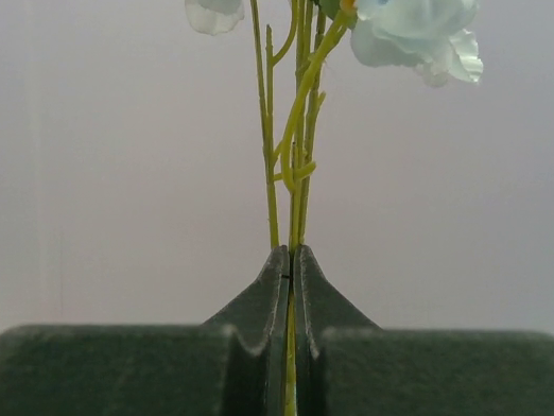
nearest pick (the surface at [438, 134], the surface at [168, 212]) - The surface at [438, 134].
the surface at [58, 2] observed depth - 523 mm.
farther one between the surface at [552, 277] and the surface at [41, 252] - The surface at [41, 252].
spatial distance the surface at [58, 2] to the surface at [41, 252] - 358 mm.
spatial distance the surface at [438, 134] to the surface at [68, 173] - 504 mm.
depth reading for the surface at [121, 165] - 582 mm.
distance camera to the surface at [68, 173] - 598 mm.
straight-line distance the surface at [552, 277] to the surface at [168, 212] - 533 mm.
